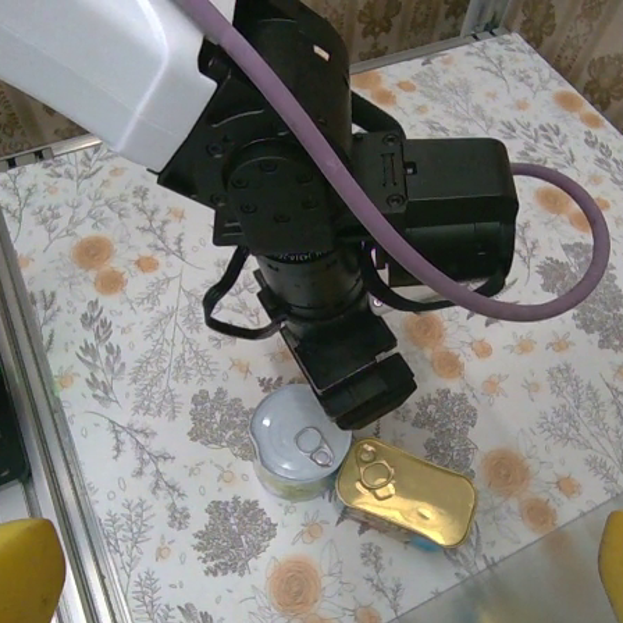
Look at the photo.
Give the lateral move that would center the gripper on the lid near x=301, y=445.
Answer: left: 1.7 cm
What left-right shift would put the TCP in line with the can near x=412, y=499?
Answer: right: 6.3 cm
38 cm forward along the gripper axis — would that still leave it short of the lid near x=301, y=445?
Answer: nope
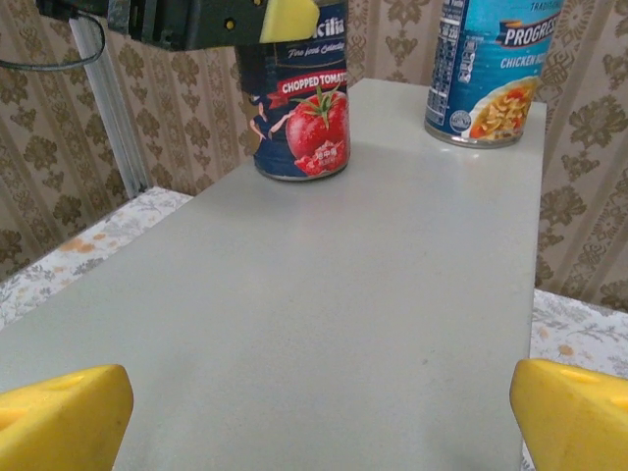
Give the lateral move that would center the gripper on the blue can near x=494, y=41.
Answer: right: 12.5 cm
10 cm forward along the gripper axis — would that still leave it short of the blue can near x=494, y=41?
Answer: yep
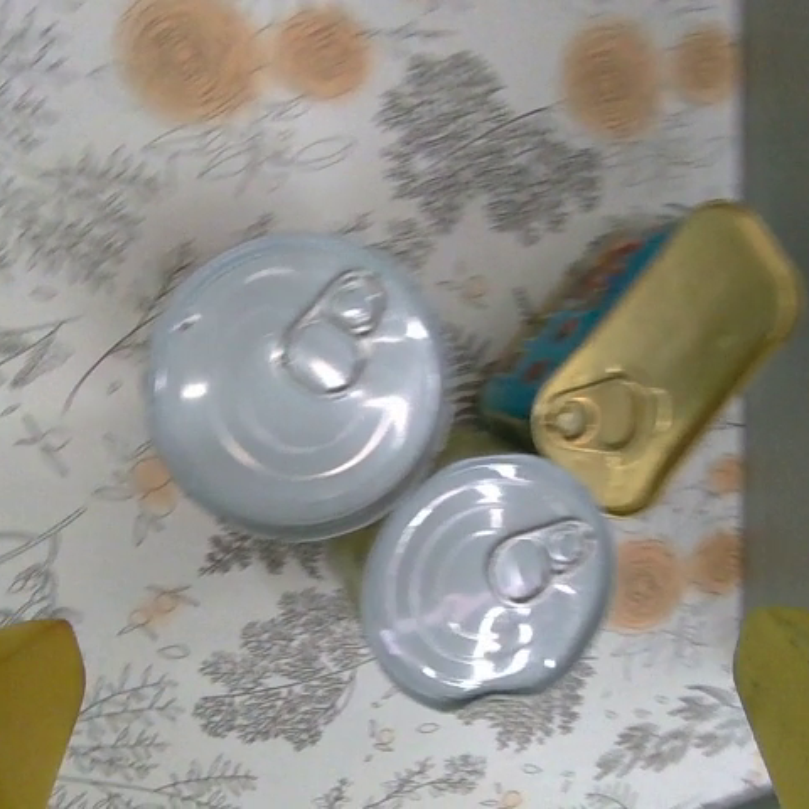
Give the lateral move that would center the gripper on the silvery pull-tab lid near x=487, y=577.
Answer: right: 2.3 cm
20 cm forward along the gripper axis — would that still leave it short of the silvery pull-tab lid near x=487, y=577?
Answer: nope
